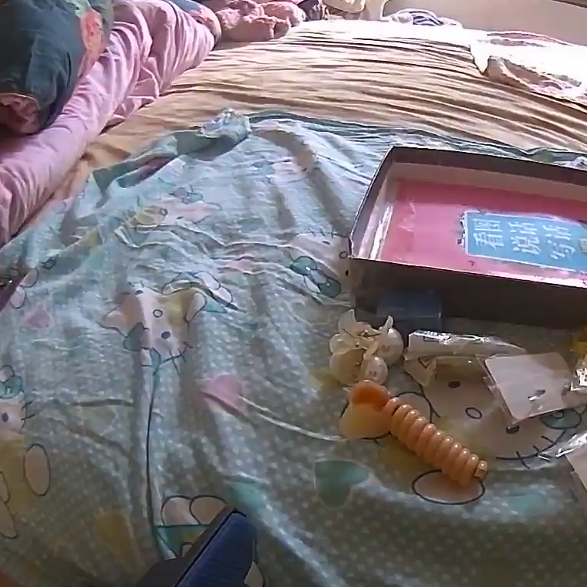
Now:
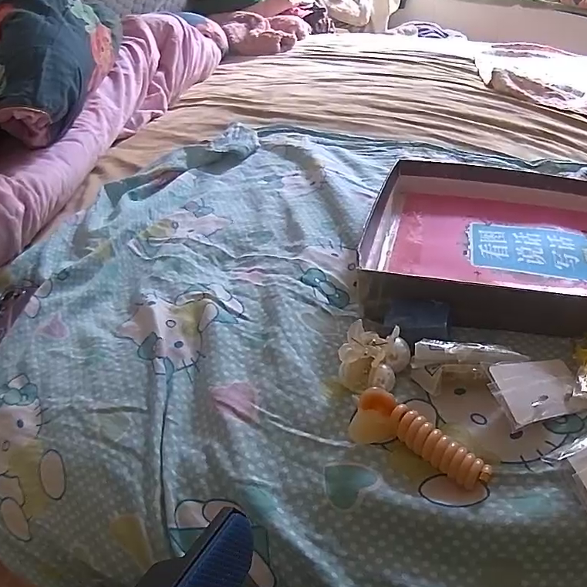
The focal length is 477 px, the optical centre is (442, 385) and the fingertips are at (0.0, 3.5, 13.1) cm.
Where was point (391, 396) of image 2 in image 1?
[383, 389]
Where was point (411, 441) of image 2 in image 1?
[404, 436]
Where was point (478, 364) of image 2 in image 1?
[473, 356]
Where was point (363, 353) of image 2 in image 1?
[355, 345]
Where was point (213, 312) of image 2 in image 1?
[201, 302]
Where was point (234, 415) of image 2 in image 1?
[221, 408]
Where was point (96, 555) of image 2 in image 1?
[81, 553]
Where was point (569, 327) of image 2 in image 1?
[566, 319]
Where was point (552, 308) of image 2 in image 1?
[549, 299]
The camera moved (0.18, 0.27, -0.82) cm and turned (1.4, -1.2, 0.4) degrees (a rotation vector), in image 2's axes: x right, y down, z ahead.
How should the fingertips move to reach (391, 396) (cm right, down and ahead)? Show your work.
Match in image 1: (383, 389)
Lens distortion: small
Without the rotation = (383, 389) rotated by (-1.4, 1.2, -0.4) degrees = (393, 401)
Shift in y = 401 - 396 = 5 px, too small to triangulate
Estimated depth ≈ 25.9 cm
Right of the camera = (x - centre x) * depth / focal length = (391 - 442) * 25.9 / 477 = -2.8 cm
Down from the camera = (y - centre y) * depth / focal length = (396 - 385) * 25.9 / 477 = 0.6 cm
From the fingertips = (right, down, depth) - fingertips = (-2.8, 0.6, 25.9) - (0.0, 3.5, 13.1) = (-2.8, -2.9, 12.8) cm
Would closing now pinch that exact spot? no
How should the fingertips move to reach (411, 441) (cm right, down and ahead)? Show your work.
Match in image 1: (404, 436)
Lens distortion: small
Without the rotation = (404, 436) rotated by (-1.4, 1.2, -0.4) degrees = (414, 448)
Shift in y = 448 - 441 = 7 px, too small to triangulate
Estimated depth ≈ 25.2 cm
Right of the camera = (x - centre x) * depth / focal length = (411 - 442) * 25.2 / 477 = -1.6 cm
Down from the camera = (y - centre y) * depth / focal length = (441 - 385) * 25.2 / 477 = 3.0 cm
From the fingertips = (right, down, depth) - fingertips = (-1.6, 3.0, 25.2) - (0.0, 3.5, 13.1) = (-1.6, -0.5, 12.1) cm
Would closing now pinch that exact spot? no
